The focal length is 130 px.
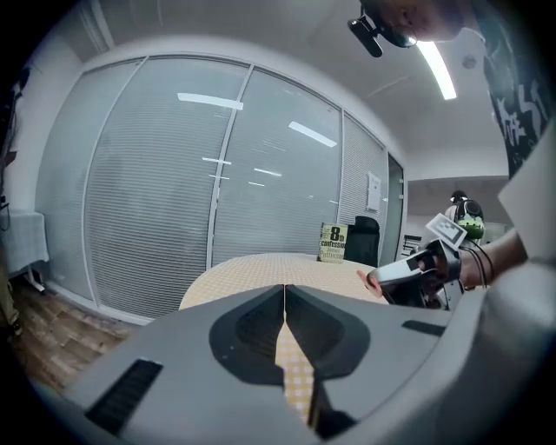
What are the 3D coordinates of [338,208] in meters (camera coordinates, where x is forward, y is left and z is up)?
(1.246, -0.585, 0.138)

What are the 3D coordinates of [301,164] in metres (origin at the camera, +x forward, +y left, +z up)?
(1.058, -0.187, 0.489)

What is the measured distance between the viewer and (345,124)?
1257 mm

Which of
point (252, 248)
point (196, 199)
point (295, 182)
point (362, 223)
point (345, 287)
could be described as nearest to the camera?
point (345, 287)

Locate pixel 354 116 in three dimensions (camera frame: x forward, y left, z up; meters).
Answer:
(1.291, -0.971, 1.365)

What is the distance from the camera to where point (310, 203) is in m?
1.117

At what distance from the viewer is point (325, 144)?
1.148 metres

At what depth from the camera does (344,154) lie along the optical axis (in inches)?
49.21

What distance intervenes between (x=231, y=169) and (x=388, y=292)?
3.201ft

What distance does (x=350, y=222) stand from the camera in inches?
52.97

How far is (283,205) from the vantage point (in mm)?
1018

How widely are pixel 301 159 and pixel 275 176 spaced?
0.290 metres

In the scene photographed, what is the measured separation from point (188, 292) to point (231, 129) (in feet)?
3.343

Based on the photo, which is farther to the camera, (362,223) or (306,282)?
(362,223)

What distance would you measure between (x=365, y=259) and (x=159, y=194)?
1.848 m

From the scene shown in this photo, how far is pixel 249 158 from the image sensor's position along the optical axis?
884 mm

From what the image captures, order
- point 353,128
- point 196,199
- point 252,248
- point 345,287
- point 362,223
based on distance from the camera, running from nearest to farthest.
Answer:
point 345,287 → point 196,199 → point 252,248 → point 362,223 → point 353,128

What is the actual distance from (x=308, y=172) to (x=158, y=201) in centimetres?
116.0

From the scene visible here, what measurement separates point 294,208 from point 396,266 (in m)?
0.932

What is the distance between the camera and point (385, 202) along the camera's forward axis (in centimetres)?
168.9

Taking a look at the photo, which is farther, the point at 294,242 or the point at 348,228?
the point at 348,228

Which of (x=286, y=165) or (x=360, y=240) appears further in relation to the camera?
(x=360, y=240)

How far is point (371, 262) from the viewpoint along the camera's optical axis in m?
1.215
